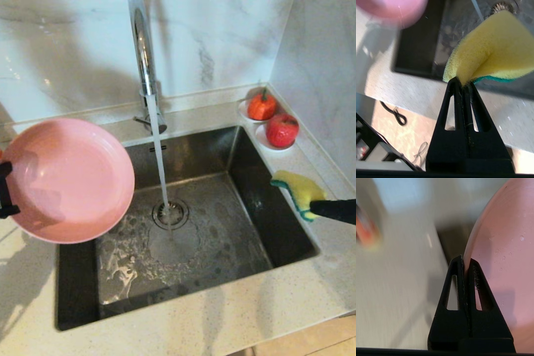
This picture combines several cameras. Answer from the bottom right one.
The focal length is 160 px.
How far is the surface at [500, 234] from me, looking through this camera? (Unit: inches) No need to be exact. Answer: about 6 inches
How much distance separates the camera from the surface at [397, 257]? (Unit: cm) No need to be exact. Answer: about 36 centimeters
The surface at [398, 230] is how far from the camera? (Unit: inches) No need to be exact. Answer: about 15 inches
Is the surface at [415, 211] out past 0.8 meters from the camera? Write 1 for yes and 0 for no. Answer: 0
